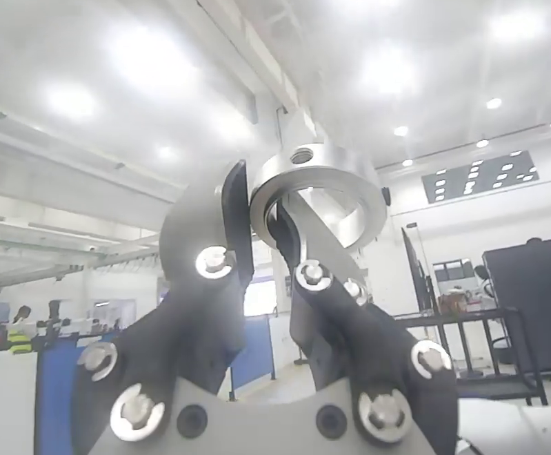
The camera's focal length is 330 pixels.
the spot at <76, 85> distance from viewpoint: 409 centimeters.
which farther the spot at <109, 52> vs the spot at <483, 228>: The spot at <483, 228>.
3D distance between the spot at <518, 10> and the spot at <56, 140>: 707 centimeters.
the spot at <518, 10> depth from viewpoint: 451 centimeters.
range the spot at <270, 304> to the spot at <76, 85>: 505 centimeters.
